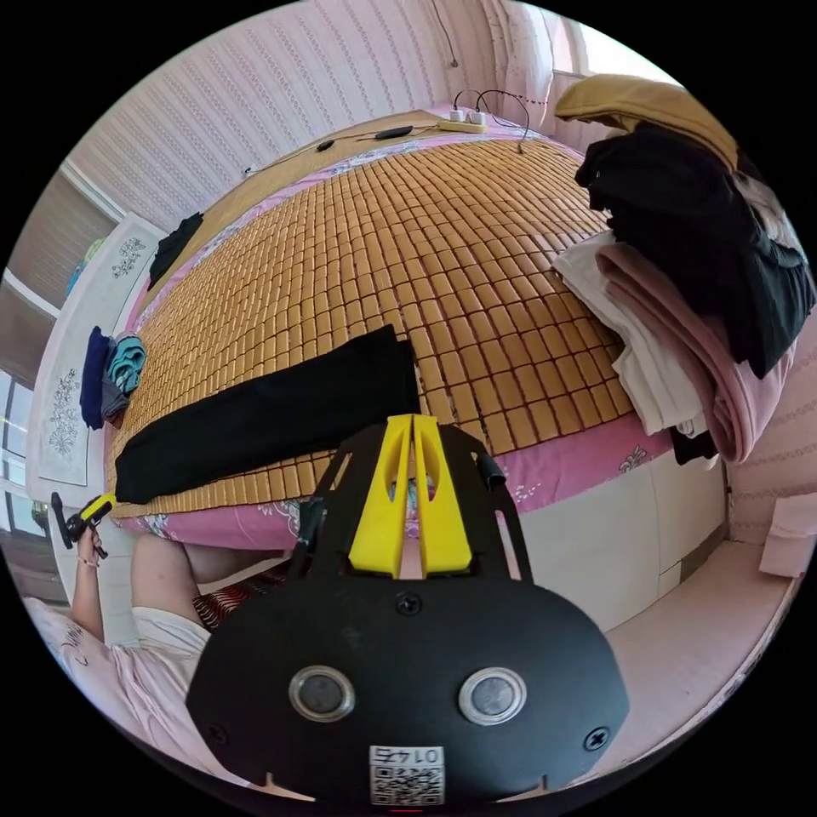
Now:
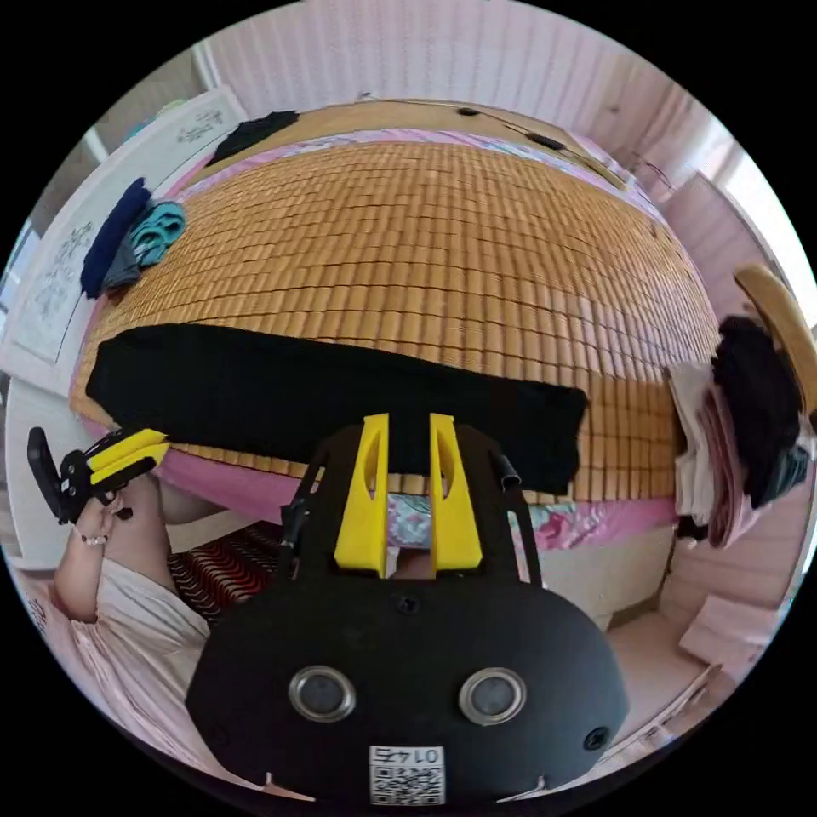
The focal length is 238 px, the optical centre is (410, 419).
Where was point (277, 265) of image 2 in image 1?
[201, 362]
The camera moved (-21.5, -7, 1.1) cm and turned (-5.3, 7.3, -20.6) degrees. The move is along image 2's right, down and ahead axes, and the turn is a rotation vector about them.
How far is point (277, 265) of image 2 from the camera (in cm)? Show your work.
Match in image 1: (201, 362)
Lens distortion: too large to triangulate
Depth by eye ≈ 32.3 cm
